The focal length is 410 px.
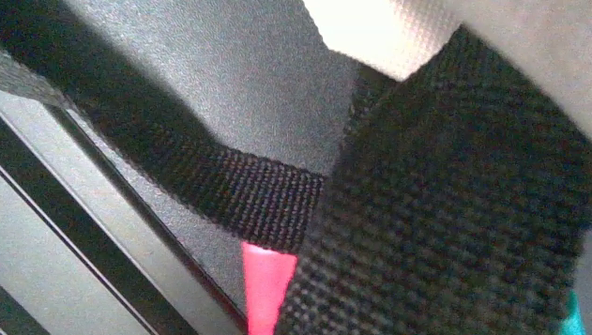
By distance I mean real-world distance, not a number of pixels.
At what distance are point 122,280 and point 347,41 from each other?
7.5cm

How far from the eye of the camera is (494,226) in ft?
0.171

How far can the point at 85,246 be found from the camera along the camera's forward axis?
0.095m

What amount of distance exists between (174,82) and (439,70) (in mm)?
55

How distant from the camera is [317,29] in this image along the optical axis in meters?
0.088

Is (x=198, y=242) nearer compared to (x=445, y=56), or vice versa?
(x=445, y=56)

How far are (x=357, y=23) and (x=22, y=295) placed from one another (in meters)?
0.099

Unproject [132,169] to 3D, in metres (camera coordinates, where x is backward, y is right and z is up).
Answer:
(-0.093, -0.037, 0.000)

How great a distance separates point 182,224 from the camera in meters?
0.095

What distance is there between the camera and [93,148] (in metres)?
0.092

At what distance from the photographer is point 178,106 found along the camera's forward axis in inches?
3.56

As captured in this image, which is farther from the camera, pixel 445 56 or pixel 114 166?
pixel 114 166

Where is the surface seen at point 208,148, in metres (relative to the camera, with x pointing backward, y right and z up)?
(-0.091, -0.019, 0.004)

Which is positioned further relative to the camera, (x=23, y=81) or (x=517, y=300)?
(x=23, y=81)

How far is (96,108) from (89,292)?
0.044 meters

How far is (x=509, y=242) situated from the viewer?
0.167 ft

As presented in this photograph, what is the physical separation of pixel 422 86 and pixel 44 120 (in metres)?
0.080

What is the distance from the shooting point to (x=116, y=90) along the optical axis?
9.0 centimetres

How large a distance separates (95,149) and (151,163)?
0.049 feet

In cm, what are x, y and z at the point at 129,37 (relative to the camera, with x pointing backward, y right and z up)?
(-8.8, -3.5, 2.8)

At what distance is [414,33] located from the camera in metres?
0.074
